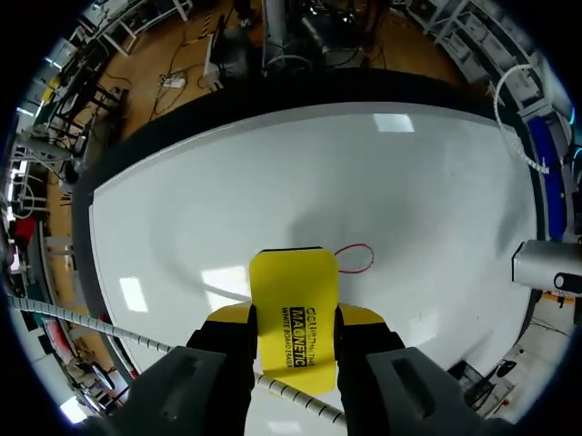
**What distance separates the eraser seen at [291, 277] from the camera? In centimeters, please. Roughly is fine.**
The depth is 10 centimeters.

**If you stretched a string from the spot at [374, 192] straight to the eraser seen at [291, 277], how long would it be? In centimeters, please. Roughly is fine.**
About 12 centimeters.

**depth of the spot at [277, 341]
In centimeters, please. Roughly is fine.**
The depth is 9 centimeters.

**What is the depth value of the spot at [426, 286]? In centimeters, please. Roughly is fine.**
Maybe 17 centimeters.

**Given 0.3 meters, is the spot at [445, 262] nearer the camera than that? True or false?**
true

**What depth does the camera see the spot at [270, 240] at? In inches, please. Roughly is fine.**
Depth: 7 inches.

